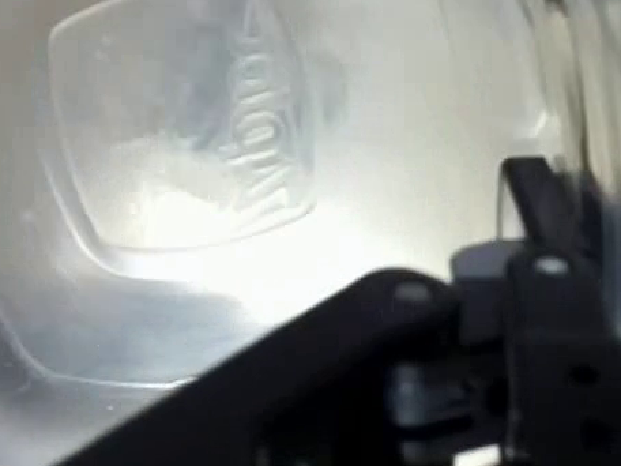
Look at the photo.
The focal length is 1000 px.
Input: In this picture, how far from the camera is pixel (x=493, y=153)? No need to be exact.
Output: I'd say 20 centimeters.
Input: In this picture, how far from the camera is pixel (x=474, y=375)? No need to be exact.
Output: I'd say 12 centimeters.
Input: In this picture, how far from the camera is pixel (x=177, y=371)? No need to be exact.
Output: I'd say 24 centimeters.
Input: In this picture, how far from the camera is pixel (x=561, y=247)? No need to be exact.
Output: I'd say 13 centimeters.
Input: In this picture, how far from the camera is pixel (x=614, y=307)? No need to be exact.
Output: I'd say 14 centimeters.
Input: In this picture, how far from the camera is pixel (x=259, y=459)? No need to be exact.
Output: I'd say 10 centimeters.
